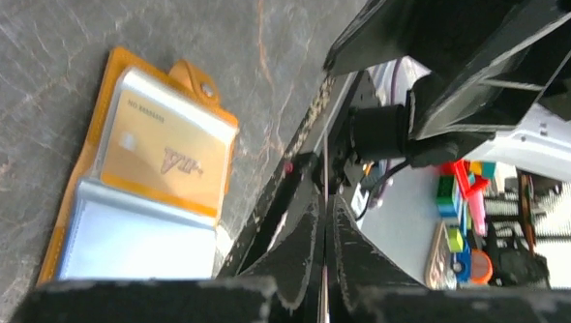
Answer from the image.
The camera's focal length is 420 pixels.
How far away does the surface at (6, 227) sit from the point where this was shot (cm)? Close to 19.5 centimetres.
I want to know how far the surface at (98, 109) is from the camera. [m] That's 0.228 metres.
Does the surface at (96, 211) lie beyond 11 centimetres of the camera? yes
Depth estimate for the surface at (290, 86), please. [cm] Estimated at 39.4 centimetres.
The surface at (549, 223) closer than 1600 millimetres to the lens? no
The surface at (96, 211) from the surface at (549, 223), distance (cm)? Roughly 449.5 centimetres.
